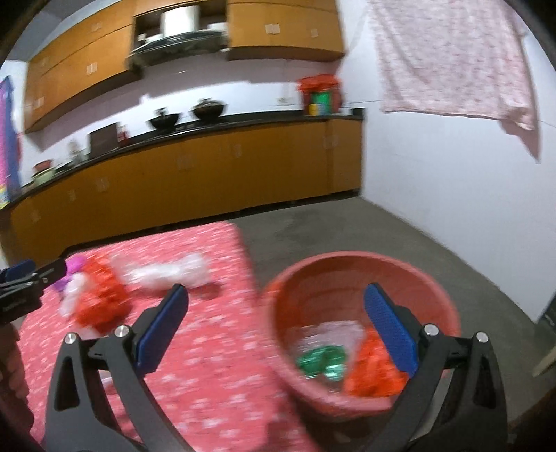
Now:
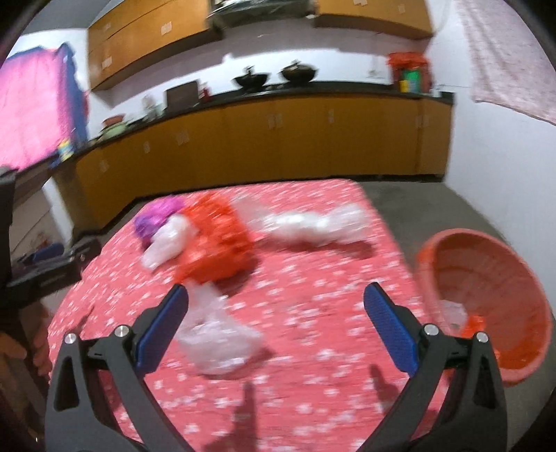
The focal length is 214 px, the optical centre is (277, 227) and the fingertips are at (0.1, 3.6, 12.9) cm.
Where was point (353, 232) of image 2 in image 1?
[195, 278]
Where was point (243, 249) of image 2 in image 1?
[118, 299]
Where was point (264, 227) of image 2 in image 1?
[133, 279]
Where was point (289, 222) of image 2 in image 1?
[148, 274]
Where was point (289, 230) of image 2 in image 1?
[149, 280]
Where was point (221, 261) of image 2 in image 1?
[99, 310]
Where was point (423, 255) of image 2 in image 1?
[269, 290]
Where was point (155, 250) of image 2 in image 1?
[67, 302]
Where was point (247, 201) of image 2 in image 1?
[120, 258]
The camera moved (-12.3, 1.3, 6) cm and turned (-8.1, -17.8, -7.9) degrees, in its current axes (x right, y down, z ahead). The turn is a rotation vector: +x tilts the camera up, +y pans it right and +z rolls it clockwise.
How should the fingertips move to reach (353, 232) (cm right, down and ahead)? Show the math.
Match in image 1: (195, 278)
Lens distortion: too large to triangulate
Depth ≈ 24.8 cm
Right of the camera ≈ 9.3 cm
Down from the camera ≈ 0.6 cm
Offset = (right, down, depth) - fingertips = (9.3, 0.6, 24.8) - (0.1, 3.6, 12.9) = (9.2, -3.0, 11.9) cm
Between the fingers? no
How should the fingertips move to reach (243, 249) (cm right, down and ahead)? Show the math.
Match in image 1: (118, 299)
Lens distortion: too large to triangulate
Depth ≈ 25.5 cm
Right of the camera = (x - centre x) × depth / focal length = (243 - 277) × 25.5 / 214 = -4.1 cm
Down from the camera = (y - centre y) × depth / focal length = (249 - 227) × 25.5 / 214 = 2.6 cm
Offset = (right, down, depth) - fingertips = (-4.1, 2.6, 25.5) - (0.1, 3.6, 12.9) = (-4.2, -1.0, 12.6) cm
Between the fingers? no
